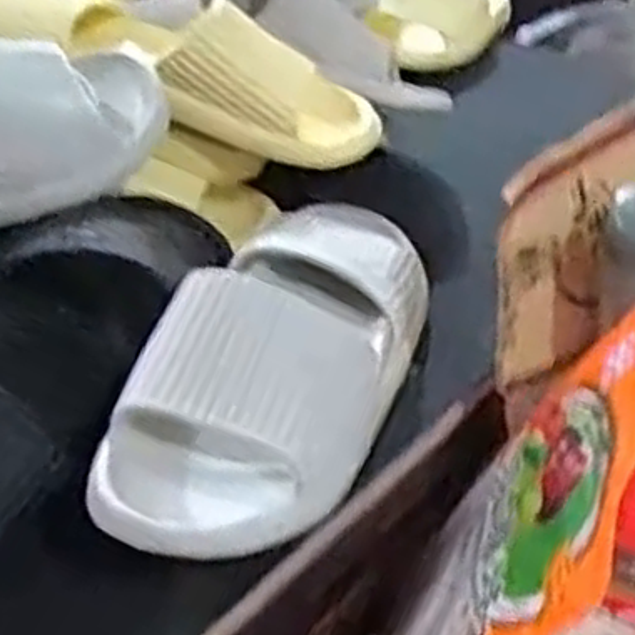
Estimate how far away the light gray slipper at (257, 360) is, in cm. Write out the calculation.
Edge pixels: (354, 207), (176, 559)
Physical span parallel to the image plane: about 20.9 cm
Span in pixels = sqrt((354 - 176)^2 + (559 - 207)^2) = 394 px
Focal length: about 1130 px
Depth = focal length * physical span / span in pixels = 1130 * 20.9 / 394 = 59.9 cm
